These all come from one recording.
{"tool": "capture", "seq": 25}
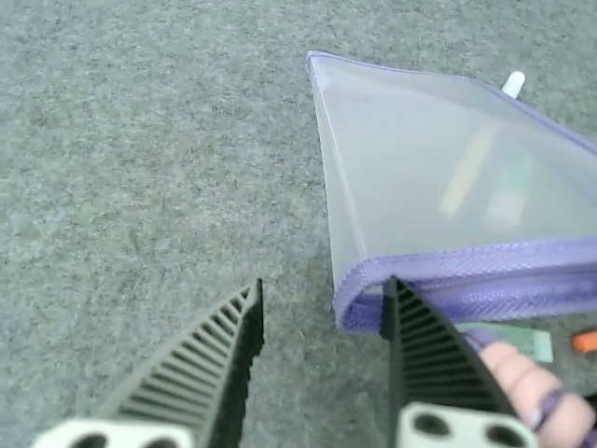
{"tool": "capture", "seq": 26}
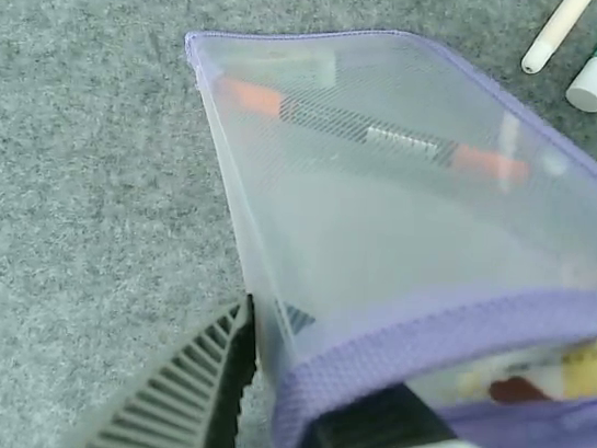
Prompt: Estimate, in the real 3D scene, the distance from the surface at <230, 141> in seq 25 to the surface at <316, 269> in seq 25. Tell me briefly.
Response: roughly 0.104 m

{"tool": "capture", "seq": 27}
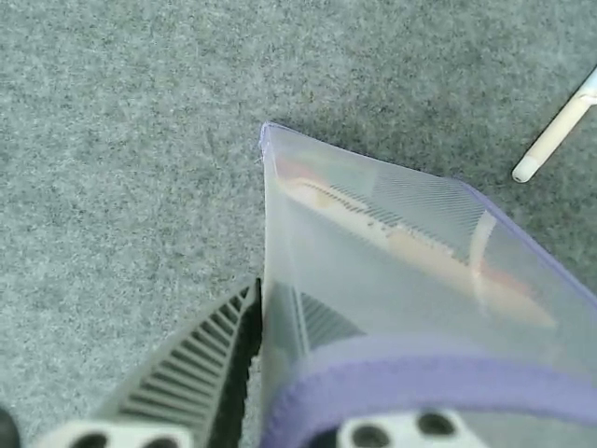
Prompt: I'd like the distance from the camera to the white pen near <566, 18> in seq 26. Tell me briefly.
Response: 0.270 m or so.

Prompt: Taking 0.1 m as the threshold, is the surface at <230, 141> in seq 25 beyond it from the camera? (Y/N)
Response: Y

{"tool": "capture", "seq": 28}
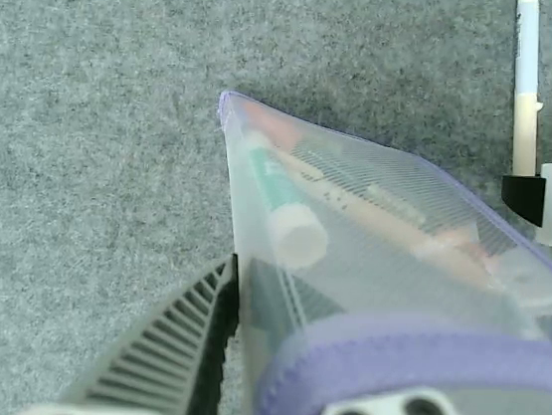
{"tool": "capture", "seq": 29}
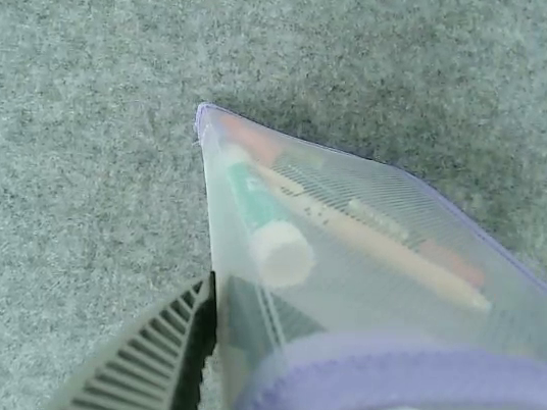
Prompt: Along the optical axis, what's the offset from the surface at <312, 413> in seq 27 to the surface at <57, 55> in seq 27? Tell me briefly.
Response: 0.168 m more distance.

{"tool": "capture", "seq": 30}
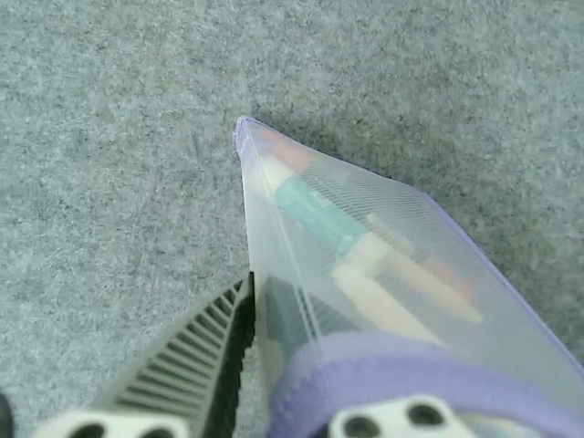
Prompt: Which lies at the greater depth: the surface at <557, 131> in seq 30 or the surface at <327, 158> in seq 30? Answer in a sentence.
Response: The surface at <557, 131> in seq 30 is farther.

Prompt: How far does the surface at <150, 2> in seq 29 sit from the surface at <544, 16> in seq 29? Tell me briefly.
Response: Close to 0.247 m.

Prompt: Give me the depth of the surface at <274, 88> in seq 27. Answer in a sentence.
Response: I'd say 0.266 m.

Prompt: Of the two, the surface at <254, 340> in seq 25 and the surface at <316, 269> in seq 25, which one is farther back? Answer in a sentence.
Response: The surface at <316, 269> in seq 25 is farther.

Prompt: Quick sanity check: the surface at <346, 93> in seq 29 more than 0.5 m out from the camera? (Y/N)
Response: N

